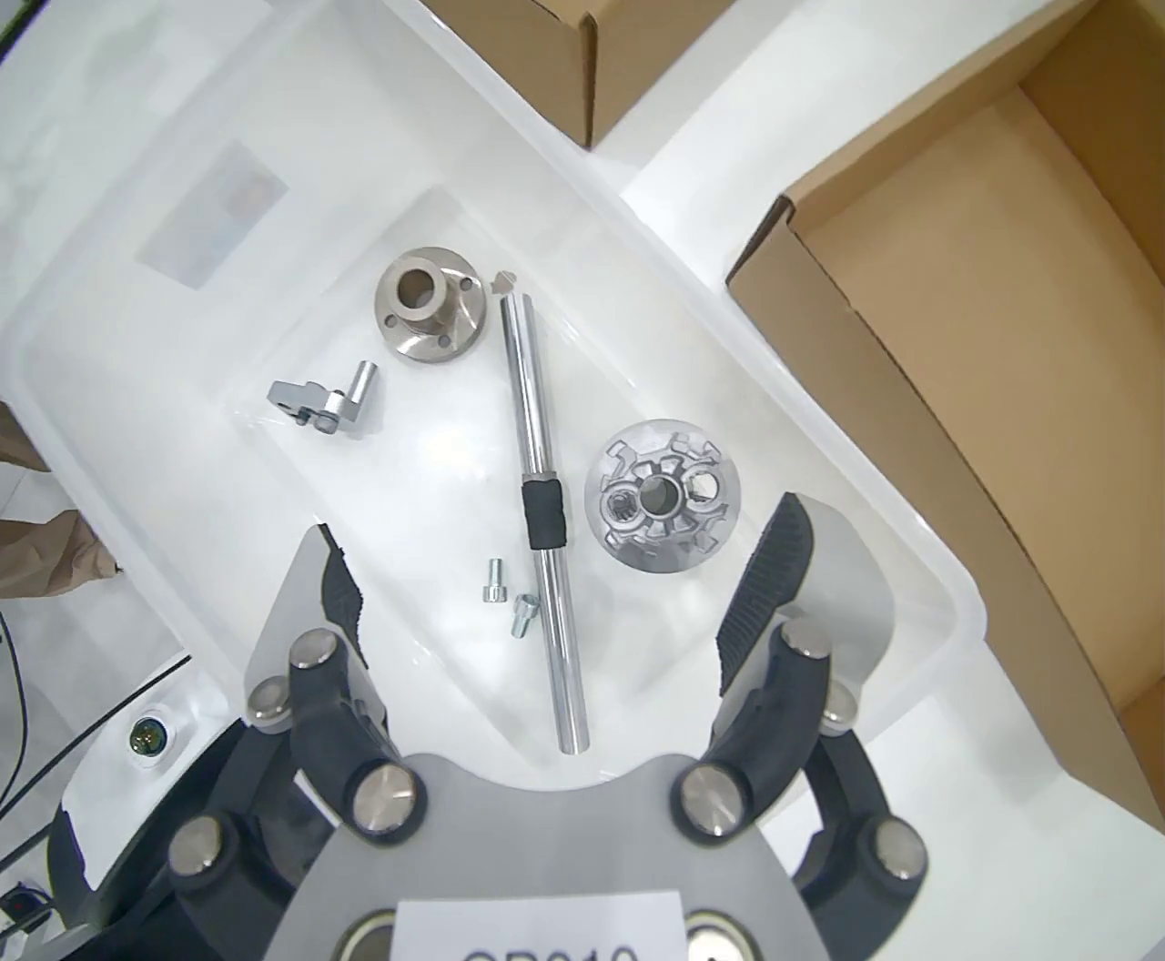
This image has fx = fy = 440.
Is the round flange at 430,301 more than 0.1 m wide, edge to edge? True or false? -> False.
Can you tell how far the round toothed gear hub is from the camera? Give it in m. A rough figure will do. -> Around 0.16 m.
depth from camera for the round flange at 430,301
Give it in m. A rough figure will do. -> Around 0.20 m.
